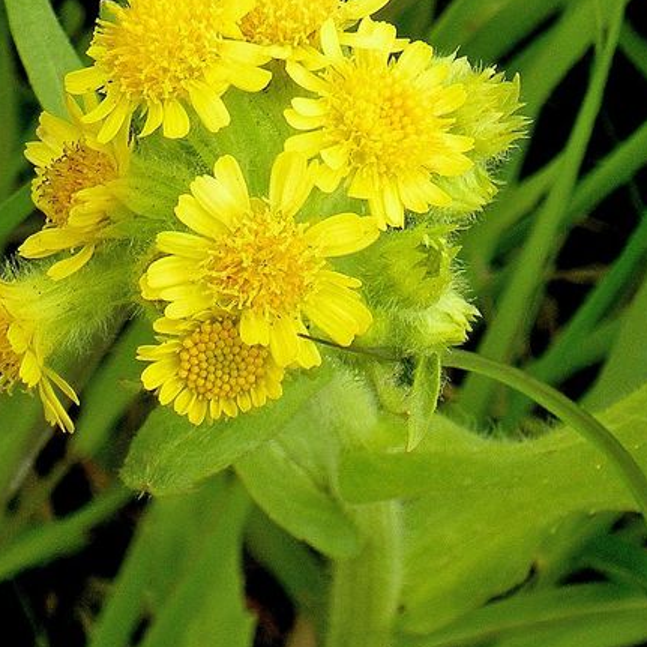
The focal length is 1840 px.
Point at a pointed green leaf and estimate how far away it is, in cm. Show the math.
Position in the image: (207, 443)
Opposite edges: (122, 478), (331, 379)
Size in pixels = √((331 - 122)² + (478 - 379)²) = 231 px
Actual size ≈ 2.2 cm
Distance = focal length × actual size / size in pixels = 1840 × 2.2 / 231 = 17.5 cm
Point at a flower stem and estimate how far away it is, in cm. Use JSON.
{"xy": [356, 637], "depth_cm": 20.9}
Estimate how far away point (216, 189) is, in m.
0.172
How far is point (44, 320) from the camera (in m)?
0.180
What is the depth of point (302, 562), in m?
0.247
